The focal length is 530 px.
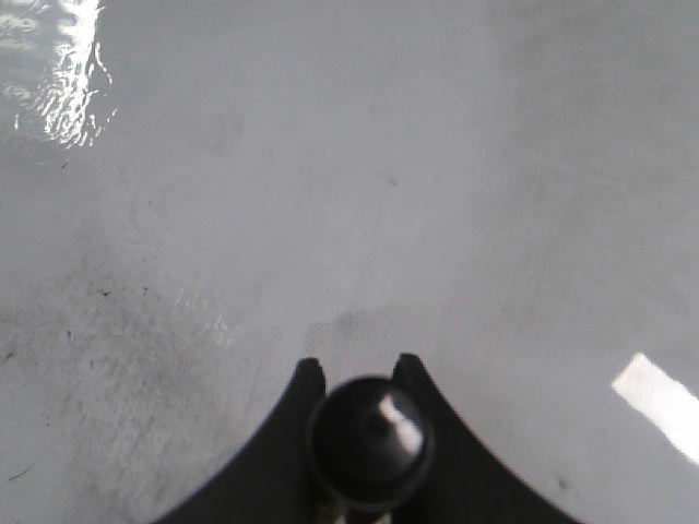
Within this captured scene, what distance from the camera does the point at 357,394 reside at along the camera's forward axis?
0.276 ft

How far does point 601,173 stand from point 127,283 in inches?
10.31

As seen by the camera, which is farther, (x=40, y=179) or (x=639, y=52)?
(x=40, y=179)

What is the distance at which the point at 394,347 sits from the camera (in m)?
0.251

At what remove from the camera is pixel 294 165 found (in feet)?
1.055

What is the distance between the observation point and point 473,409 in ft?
0.753

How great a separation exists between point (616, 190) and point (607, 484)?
0.142 meters

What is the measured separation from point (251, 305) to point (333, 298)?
4.3 cm

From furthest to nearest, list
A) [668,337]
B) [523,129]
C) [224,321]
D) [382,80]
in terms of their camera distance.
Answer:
[382,80], [523,129], [224,321], [668,337]

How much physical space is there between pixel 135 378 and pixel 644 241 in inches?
10.06

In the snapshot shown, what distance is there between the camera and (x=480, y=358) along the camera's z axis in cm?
24.0

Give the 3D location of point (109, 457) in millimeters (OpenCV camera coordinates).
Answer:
(-112, 95, 249)

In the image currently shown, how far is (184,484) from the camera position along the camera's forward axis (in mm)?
238

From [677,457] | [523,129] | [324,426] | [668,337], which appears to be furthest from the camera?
[523,129]

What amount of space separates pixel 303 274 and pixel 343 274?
2.2 cm

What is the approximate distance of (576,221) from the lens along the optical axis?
10.56 inches

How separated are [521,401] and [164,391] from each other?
166 mm

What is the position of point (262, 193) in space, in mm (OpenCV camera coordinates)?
(-54, -33, 314)

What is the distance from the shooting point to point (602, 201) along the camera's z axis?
0.272 meters

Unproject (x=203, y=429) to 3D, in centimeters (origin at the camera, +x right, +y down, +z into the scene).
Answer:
(-6.9, 8.3, 24.8)

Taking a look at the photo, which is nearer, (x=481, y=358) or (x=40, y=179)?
(x=481, y=358)

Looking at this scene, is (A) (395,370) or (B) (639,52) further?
(B) (639,52)

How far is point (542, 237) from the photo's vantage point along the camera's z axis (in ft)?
0.875
